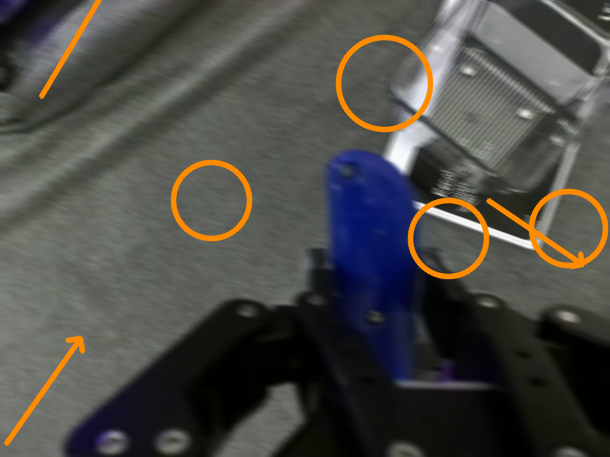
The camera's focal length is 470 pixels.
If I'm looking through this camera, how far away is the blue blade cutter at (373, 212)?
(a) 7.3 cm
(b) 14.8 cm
b
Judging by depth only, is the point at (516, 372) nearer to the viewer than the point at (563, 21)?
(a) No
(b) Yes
b
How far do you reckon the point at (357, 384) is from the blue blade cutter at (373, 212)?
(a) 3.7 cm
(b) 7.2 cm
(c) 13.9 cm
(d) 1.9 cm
b
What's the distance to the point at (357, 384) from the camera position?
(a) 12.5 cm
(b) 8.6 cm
b
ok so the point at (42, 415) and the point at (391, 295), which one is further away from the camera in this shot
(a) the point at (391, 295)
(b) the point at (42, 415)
b
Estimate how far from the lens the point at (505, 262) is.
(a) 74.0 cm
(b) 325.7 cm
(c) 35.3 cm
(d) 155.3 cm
c
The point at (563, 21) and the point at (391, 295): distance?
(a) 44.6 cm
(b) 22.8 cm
b
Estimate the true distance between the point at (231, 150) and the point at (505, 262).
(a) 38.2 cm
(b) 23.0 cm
b
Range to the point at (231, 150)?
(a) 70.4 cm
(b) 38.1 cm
b
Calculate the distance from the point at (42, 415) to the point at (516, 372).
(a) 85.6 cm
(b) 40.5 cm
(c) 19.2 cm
b
